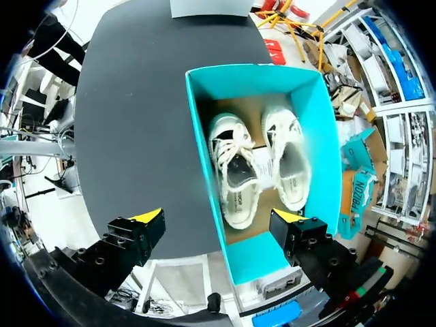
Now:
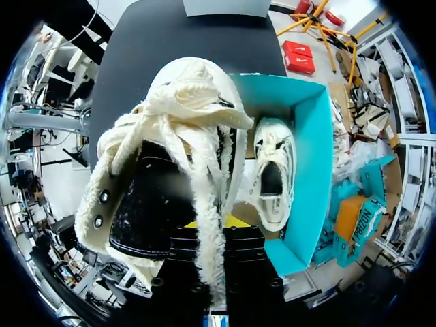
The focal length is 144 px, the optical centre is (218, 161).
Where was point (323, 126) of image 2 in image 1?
[323, 107]
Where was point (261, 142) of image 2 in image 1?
[273, 127]
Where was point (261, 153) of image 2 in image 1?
[277, 137]
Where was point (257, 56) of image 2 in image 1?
[247, 52]
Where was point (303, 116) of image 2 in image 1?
[301, 101]
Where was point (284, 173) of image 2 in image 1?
[302, 152]
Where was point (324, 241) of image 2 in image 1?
hidden
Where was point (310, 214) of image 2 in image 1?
[327, 185]
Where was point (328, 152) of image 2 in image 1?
[332, 130]
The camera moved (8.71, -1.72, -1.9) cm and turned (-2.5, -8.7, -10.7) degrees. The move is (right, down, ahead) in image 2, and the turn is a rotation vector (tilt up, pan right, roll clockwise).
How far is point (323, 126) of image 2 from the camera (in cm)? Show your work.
In image 1: (323, 107)
Lens distortion: too large to triangulate
Estimated depth ≈ 21.6 cm
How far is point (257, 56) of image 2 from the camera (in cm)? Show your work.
In image 1: (247, 52)
Lens distortion: too large to triangulate
Estimated depth ≈ 32.8 cm
